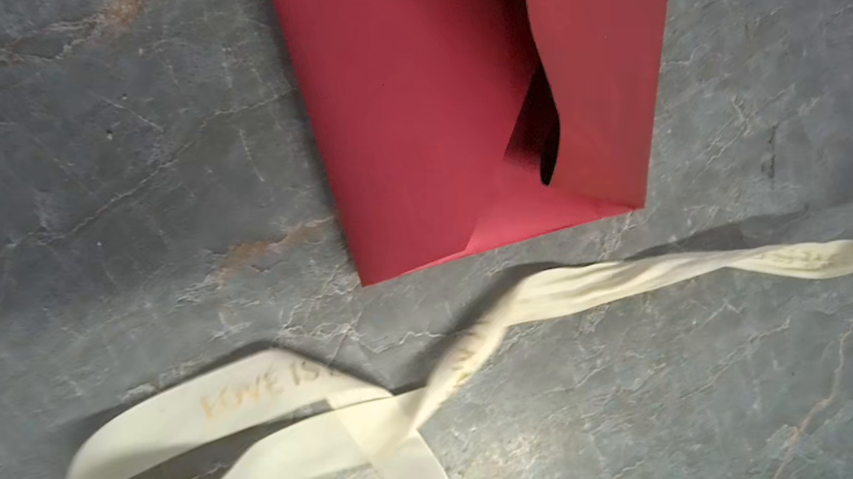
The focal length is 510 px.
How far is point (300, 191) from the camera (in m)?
0.222
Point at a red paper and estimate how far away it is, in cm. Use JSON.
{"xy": [413, 37], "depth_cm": 18.9}
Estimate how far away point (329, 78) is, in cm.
19.6
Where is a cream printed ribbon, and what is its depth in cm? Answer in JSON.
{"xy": [362, 432], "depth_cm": 23.5}
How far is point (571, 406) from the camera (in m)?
0.269
